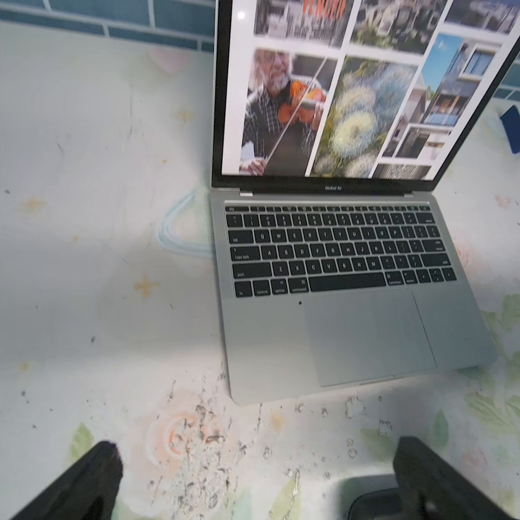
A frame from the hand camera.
> 10 cm forward along the gripper axis — would that still leave it short of the laptop? (yes/no)
yes
> what in-plane offset gets the end effector aligned with the laptop in the wrist cam view
Measure in centimeters.
right: 9.2 cm, then up: 11.4 cm
> my fingertips and the trackpad, less than 41 cm apart? (yes/no)
yes
